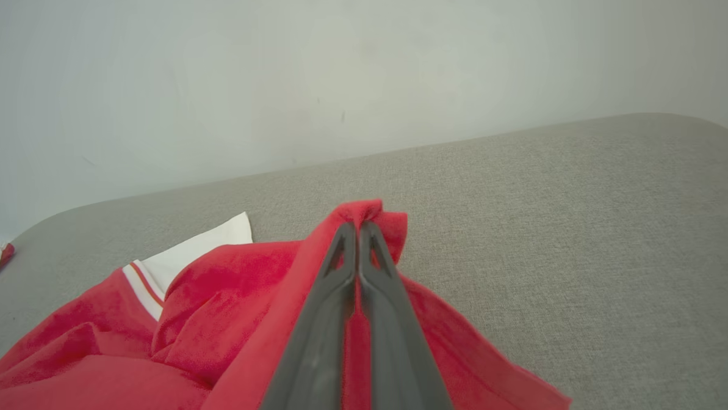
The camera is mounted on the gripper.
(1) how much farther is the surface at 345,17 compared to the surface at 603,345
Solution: 244 mm
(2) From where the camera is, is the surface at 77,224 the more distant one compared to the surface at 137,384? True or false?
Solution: true
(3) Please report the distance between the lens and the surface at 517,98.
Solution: 446 mm
